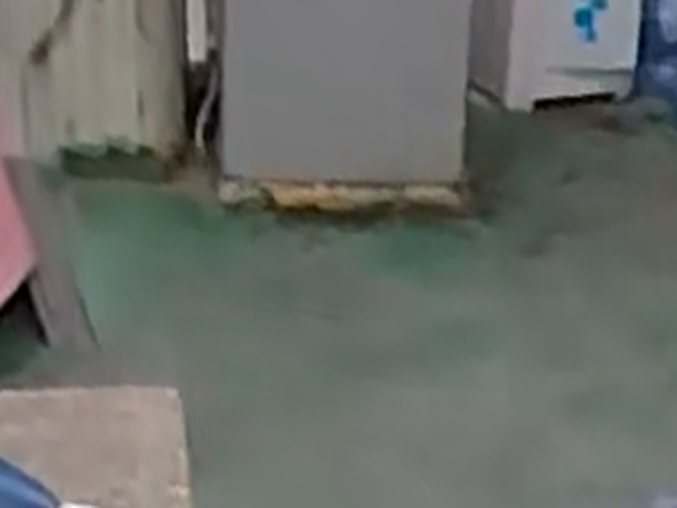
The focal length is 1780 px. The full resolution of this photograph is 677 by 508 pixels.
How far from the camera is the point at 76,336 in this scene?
7.308ft

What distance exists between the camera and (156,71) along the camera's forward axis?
8.623 ft

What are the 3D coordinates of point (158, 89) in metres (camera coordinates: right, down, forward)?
(-0.258, -0.237, 2.651)

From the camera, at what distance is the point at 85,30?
2.69 metres

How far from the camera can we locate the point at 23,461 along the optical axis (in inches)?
41.15

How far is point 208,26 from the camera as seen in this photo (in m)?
2.52

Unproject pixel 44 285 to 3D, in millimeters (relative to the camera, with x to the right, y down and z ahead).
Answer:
(-353, 40, 2219)

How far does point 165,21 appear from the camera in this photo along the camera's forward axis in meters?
2.57

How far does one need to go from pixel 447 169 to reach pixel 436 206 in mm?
89

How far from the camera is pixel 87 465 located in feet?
3.42

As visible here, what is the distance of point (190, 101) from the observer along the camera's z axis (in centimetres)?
263.0

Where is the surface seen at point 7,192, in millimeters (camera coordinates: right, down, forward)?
(-394, -73, 2218)

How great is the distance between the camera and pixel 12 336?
2.21m
